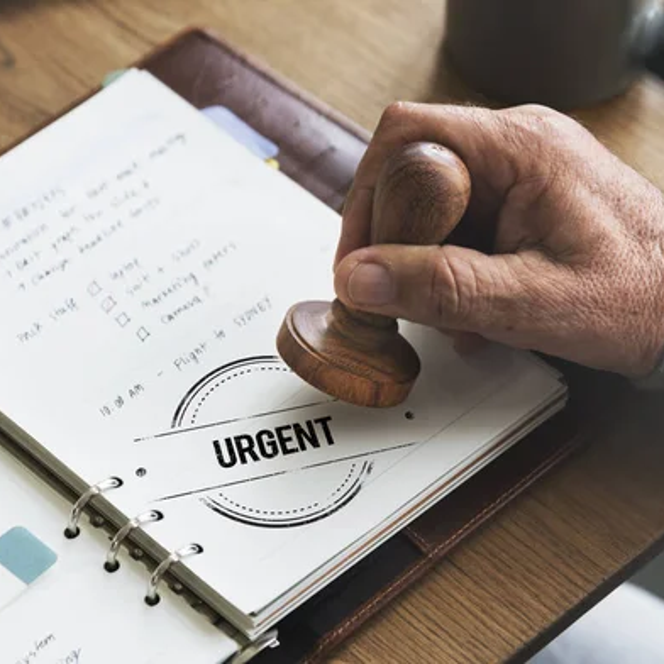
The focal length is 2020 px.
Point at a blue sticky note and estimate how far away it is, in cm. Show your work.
Position in the image: (241, 131)
Edge pixels: (207, 107), (275, 156)
Size in the image = √((275 − 207)² + (156 − 107)²) = 84 px
True size ≈ 3.4 cm
Distance = focal length × true size / size in the image = 2020 × 3.4 / 84 = 81.8 cm
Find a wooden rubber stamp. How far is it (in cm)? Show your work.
Position in the image: (370, 336)
Edge pixels: (329, 393), (441, 146)
Size in the image = √((441 − 329)² + (393 − 146)²) = 271 px
True size ≈ 9.6 cm
Distance = focal length × true size / size in the image = 2020 × 9.6 / 271 = 71.6 cm
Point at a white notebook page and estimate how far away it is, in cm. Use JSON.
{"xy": [180, 336], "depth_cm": 74.1}
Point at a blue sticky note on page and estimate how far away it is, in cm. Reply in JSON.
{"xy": [22, 554], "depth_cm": 68.8}
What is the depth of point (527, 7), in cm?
79.6
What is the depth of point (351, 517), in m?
0.694
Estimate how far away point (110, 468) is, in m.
0.701
